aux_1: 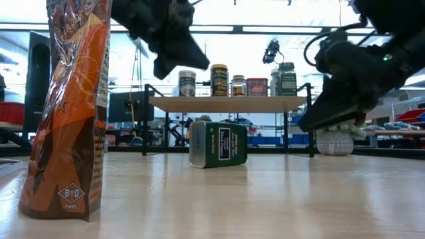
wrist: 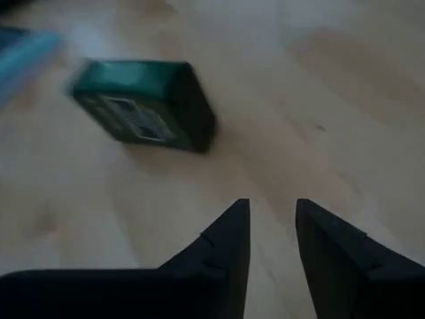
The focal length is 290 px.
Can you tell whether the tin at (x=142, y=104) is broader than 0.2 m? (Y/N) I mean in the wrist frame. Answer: N.
